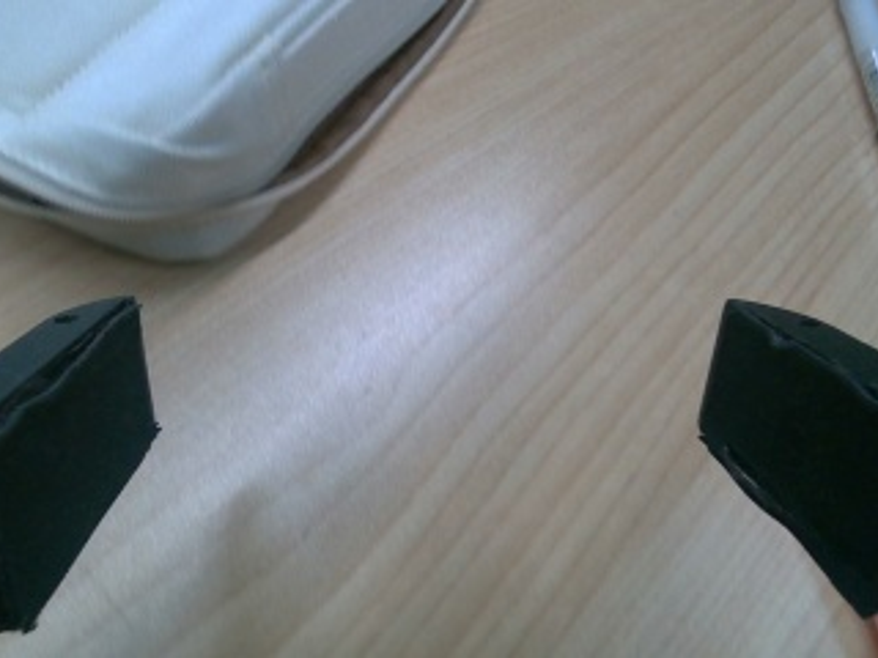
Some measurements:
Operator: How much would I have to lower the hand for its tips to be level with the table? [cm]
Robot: 4.8 centimeters.
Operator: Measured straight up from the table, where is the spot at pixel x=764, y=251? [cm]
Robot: 0.0 centimeters.
